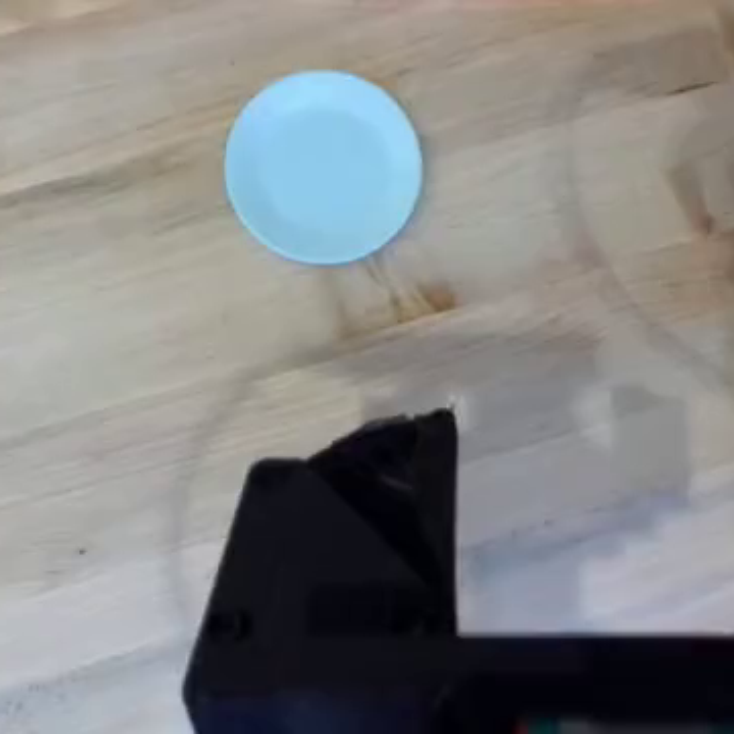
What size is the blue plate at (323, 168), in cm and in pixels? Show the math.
True size ≈ 11.6 cm
Edge pixels: (225, 167), (423, 167)
Size in pixels = 423 − 225 = 198 px
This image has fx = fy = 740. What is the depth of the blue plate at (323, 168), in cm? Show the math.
Distance = focal length × true size ÷ size in pixels = 740 × 11.6 ÷ 198 = 43.4 cm
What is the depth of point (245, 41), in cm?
44.5
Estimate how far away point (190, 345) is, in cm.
43.7
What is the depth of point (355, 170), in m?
0.441
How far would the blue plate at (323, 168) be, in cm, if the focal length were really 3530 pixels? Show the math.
Distance = focal length × true size ÷ size in pixels = 3530 × 11.6 ÷ 198 = 206.8 cm
